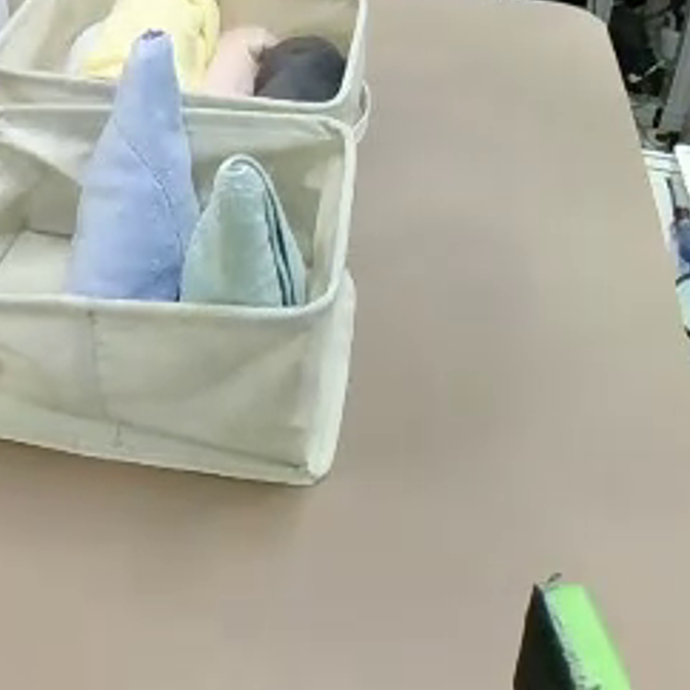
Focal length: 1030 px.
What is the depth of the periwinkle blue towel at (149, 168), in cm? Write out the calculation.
Real span: about 6.7 cm
Edge pixels: (89, 159), (193, 176)
Span in the image = sqrt((193 - 89)^2 + (176 - 159)^2) = 105 px
Depth = focal length * real span / span in the image = 1030 * 6.7 / 105 = 65.7 cm
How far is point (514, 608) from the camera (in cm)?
56.6
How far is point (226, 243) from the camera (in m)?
0.539
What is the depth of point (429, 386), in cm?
69.8
